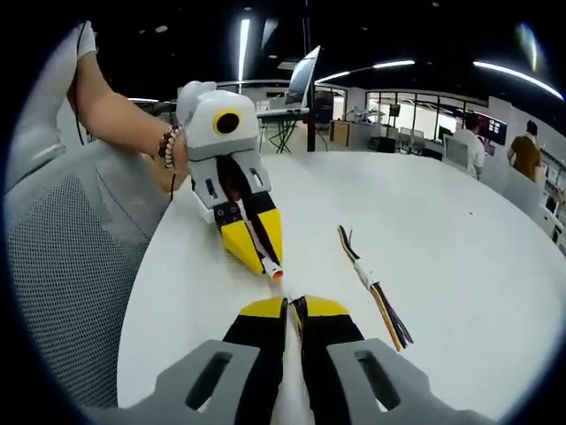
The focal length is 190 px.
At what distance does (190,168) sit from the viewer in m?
0.174

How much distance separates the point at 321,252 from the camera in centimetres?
20.0

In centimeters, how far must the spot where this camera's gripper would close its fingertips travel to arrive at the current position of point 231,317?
6.5

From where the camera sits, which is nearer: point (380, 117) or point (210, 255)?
point (210, 255)

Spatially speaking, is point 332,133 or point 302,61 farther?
point 332,133

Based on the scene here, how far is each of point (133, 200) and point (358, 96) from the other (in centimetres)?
721.0

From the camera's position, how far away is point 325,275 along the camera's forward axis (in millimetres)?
172

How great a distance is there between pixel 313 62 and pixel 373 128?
5102mm

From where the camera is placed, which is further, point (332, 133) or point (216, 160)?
point (332, 133)

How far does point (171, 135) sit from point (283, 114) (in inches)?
17.30

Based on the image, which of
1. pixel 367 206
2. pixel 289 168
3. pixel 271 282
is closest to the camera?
pixel 271 282

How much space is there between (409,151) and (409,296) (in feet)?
18.320

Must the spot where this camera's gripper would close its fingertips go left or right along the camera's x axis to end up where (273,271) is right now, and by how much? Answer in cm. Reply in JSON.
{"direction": "left", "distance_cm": 2.5}

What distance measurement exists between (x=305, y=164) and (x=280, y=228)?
14.61 inches

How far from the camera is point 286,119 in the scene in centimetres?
56.9

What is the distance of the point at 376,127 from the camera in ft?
14.927

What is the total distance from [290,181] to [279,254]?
244 mm

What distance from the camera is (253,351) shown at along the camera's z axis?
0.056 meters

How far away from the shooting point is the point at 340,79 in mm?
5014

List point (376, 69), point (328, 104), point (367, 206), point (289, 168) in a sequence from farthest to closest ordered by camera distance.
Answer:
point (328, 104) > point (376, 69) > point (289, 168) > point (367, 206)

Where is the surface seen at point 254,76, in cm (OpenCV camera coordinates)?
(-115.9, -456.3, 481.8)

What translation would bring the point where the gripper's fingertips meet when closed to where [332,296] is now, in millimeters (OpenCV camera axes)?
(26, 15, 23)

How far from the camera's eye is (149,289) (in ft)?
0.464

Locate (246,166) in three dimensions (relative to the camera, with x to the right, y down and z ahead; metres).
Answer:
(-0.046, -0.053, 0.191)

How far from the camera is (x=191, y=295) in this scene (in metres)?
0.145

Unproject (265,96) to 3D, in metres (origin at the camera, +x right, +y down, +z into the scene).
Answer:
(-0.792, -3.969, 5.263)

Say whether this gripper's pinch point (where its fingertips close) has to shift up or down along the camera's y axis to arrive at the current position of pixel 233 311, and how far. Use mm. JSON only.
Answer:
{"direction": "down", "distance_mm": 24}
